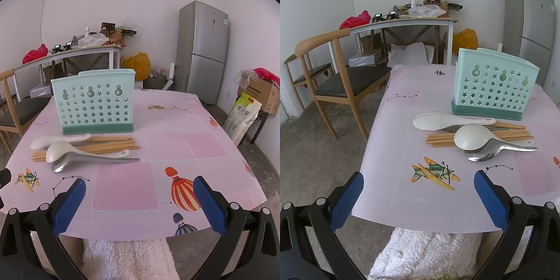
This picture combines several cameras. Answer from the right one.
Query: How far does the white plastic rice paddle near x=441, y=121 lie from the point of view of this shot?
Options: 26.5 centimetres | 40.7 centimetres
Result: 26.5 centimetres
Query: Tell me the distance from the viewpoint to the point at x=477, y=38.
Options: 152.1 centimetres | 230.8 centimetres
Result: 152.1 centimetres
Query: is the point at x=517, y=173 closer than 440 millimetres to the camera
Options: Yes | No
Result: Yes
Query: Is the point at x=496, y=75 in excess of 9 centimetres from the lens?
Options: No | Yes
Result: Yes
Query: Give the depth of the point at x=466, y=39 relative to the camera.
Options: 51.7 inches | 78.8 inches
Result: 51.7 inches
